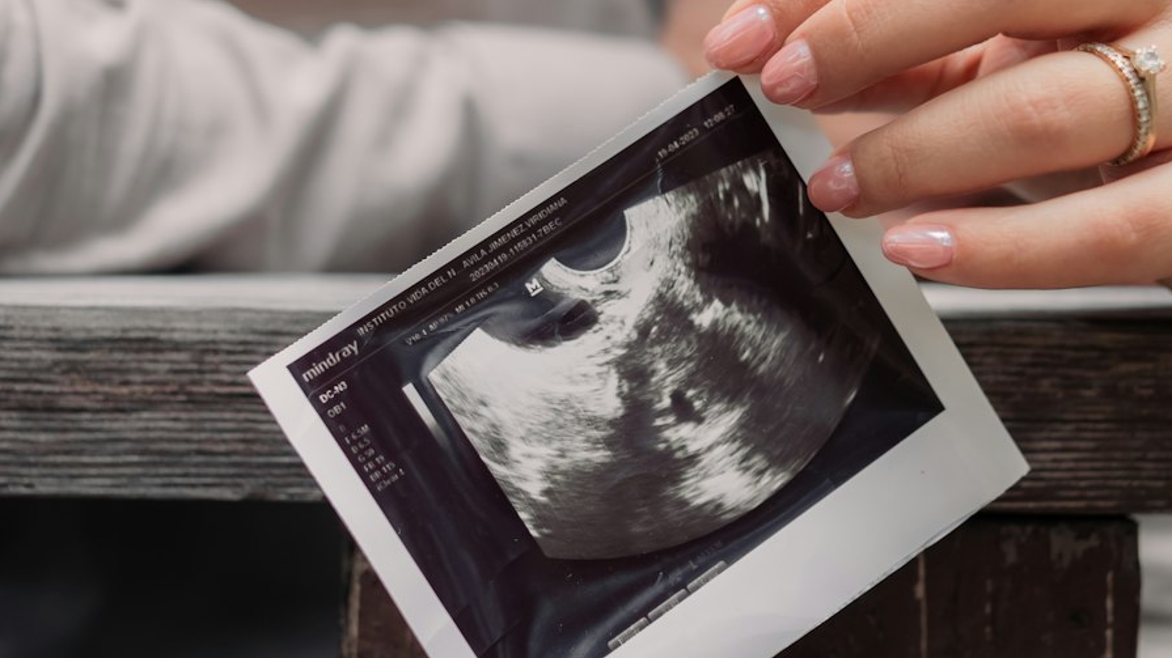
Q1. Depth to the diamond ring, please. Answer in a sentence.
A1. The z-distance from the camera to the diamond ring is 29.5 centimetres.

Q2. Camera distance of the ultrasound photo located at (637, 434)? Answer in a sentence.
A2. From the lens, the ultrasound photo located at (637, 434) is about 31.4 centimetres away.

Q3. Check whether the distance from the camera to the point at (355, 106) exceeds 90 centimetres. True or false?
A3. False.

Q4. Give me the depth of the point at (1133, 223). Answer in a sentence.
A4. From where the picture was taken, the point at (1133, 223) is about 29.3 centimetres away.

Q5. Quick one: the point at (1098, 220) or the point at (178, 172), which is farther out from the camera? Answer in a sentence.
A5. From the camera's viewpoint, the farther of the point at (178, 172) and the point at (1098, 220) is the point at (178, 172).

